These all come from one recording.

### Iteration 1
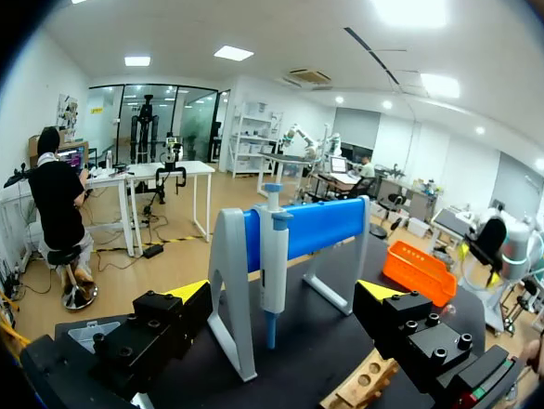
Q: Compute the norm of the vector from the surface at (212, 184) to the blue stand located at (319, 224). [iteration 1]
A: 370 centimeters

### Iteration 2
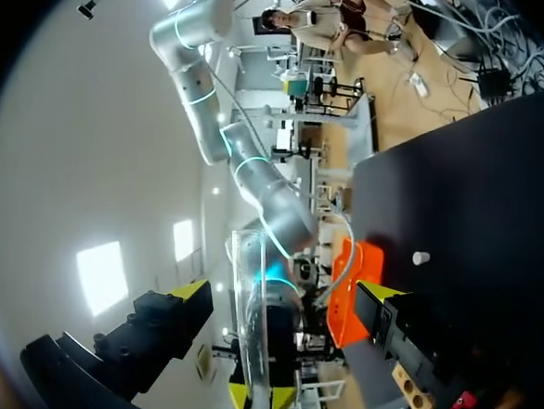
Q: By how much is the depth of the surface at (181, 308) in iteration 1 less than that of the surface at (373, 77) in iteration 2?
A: 162 centimeters

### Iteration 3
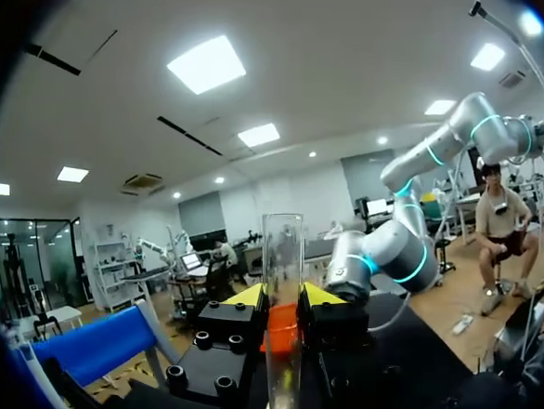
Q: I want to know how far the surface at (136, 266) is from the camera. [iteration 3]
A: 386 centimeters
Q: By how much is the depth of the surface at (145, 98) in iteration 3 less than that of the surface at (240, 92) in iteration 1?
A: 259 centimeters
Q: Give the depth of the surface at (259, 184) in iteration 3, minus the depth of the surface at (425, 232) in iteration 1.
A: 256 centimeters
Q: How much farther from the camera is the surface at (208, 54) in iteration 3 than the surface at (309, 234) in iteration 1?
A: 96 centimeters
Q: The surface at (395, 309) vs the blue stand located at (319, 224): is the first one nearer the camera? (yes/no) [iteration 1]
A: yes
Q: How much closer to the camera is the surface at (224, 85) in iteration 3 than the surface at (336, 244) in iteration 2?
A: 152 centimeters
